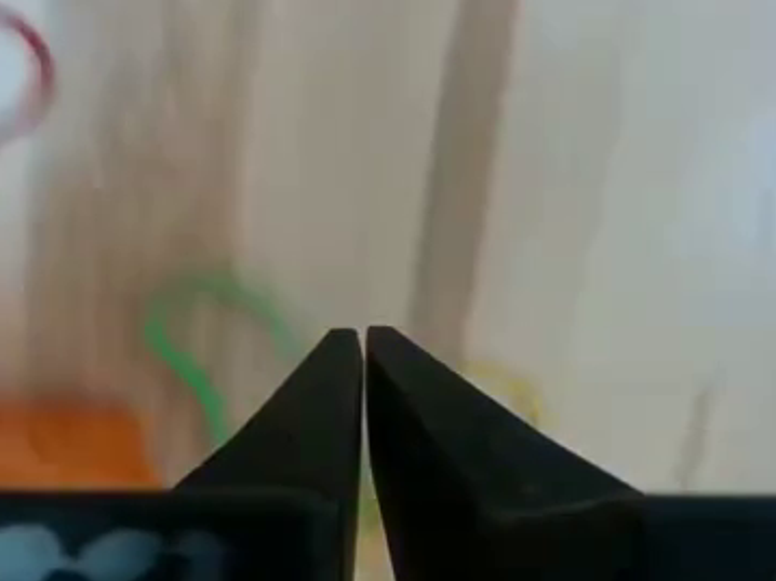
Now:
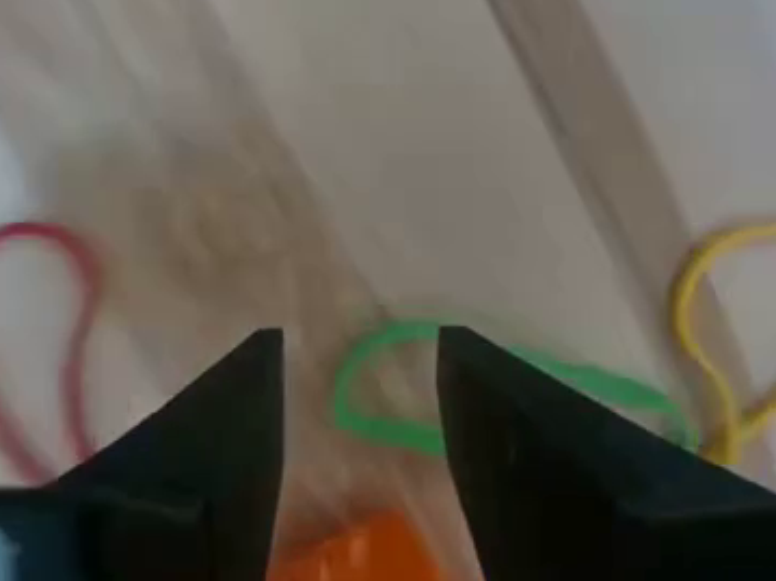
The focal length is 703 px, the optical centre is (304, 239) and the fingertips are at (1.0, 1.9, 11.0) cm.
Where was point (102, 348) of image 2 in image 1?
[3, 163]
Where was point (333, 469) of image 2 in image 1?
[116, 369]
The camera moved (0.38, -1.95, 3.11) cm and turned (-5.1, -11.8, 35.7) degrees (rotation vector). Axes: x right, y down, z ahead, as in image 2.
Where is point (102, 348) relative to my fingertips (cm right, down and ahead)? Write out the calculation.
In image 1: (3, 163)
Lens distortion: small
With the camera's turn undone = (3, 163) rotated by (5.1, 11.8, -35.7) degrees = (147, 247)
Disparity in y = 247 - 348 = -101 px
Pixels from centre = 247 - 239 = 8 px
Depth = (focal length * move down - pixels from centre * move ahead) / disparity = (703 * (-1.95) - 8 * 3.11) / (-101) = (-1370.85 - 24.88) / (-101) = -1395.73 / (-101) = 13.8 cm
Right of the camera = (x - centre x) * depth / focal length = (102 - 304) * 13.8 / 703 = -4.0 cm
Down from the camera = (y - centre y) * depth / focal length = (348 - 239) * 13.8 / 703 = 2.1 cm
From the fingertips = (right, down, depth) - fingertips = (-4.0, 2.1, 13.8) - (1.0, 1.9, 11.0) = (-5.0, 0.2, 2.8) cm
Between the fingers? no
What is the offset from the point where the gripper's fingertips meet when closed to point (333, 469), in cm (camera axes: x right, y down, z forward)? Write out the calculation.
In image 1: (116, 369)
Lens distortion: small
With the camera's turn undone = (116, 369) rotated by (5.1, 11.8, -35.7) degrees = (345, 346)
Disparity in y = 346 - 469 = -123 px
Pixels from centre = 346 - 239 = 107 px
Depth = (focal length * move down - pixels from centre * move ahead) / disparity = (703 * (-1.95) - 107 * 3.11) / (-123) = (-1370.85 - 332.77) / (-123) = -1703.62 / (-123) = 13.9 cm
Right of the camera = (x - centre x) * depth / focal length = (333 - 304) * 13.9 / 703 = 0.6 cm
Down from the camera = (y - centre y) * depth / focal length = (469 - 239) * 13.9 / 703 = 4.5 cm
From the fingertips = (right, down, depth) - fingertips = (0.6, 4.5, 13.9) - (1.0, 1.9, 11.0) = (-0.4, 2.6, 2.9) cm
Between the fingers? no
